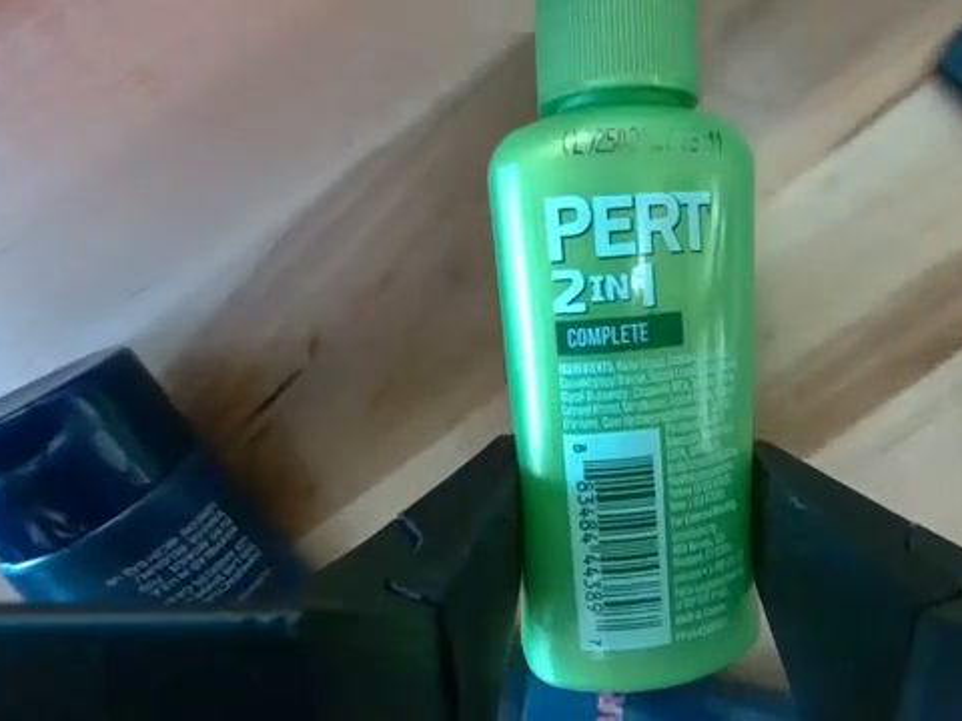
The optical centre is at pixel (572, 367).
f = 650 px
Question: Suppose the fingertips of the gripper sit at the origin. Along the camera axes, x right, y up, z forward, where is the bright green mini bottle, in centimeters?
Answer: (-0.4, 2.2, -3.0)

Question: How would the fingertips need to move, in centimeters along the camera axes x right, y up, z forward, to reach the dark tube? Give x, y, z.
Answer: (-7.2, 0.6, -2.7)

